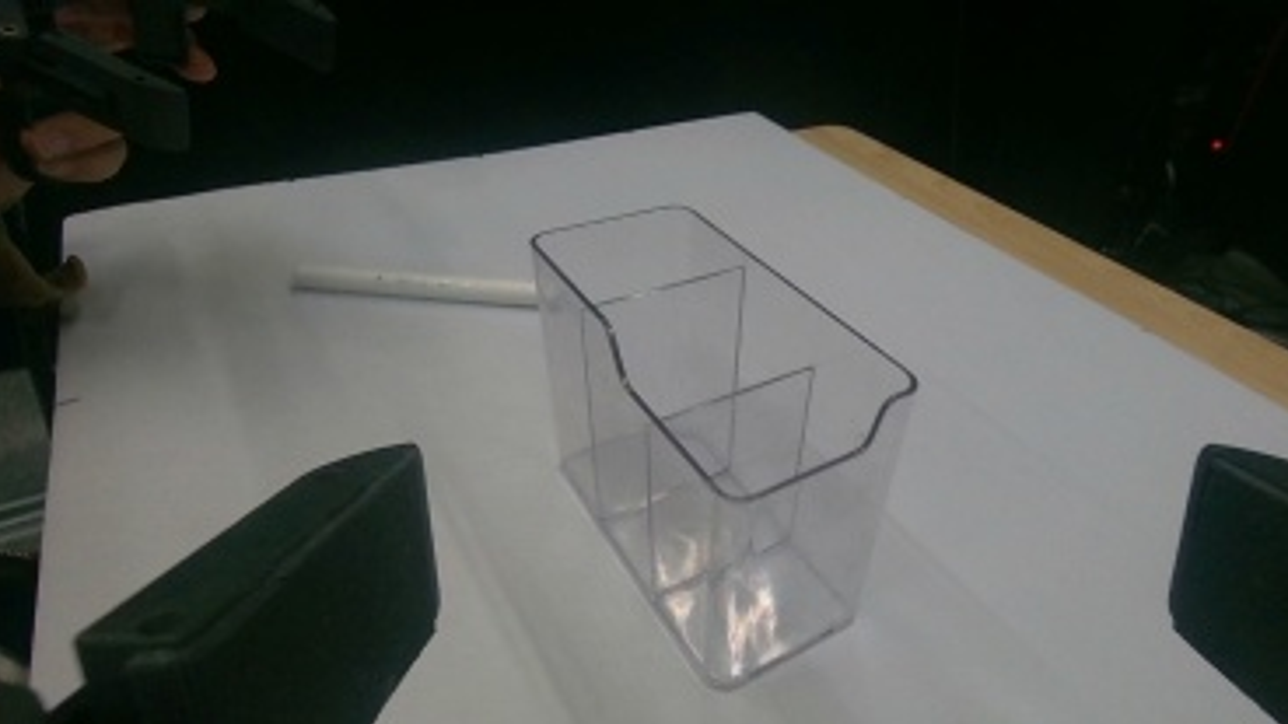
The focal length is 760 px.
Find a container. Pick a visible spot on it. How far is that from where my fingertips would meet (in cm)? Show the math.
Where the fingertips would meet: at (780, 463), depth ≈ 11.2 cm
Container: at (729, 400), depth ≈ 23.1 cm
Ahead = object depth − fingertip depth = 23.1 − 11.2 = 11.9 cm
Right of the fingertips ≈ -0.6 cm
Down from the fingertips ≈ -1.2 cm
Straight-line distance = √(ahead² + right² + down²) = √(11.9² + (-0.6)² + (-1.2)²) = 12.0 cm
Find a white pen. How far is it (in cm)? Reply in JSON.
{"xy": [327, 278], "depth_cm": 40.7}
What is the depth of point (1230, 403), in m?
0.380
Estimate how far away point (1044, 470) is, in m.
0.334
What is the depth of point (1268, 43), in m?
1.747
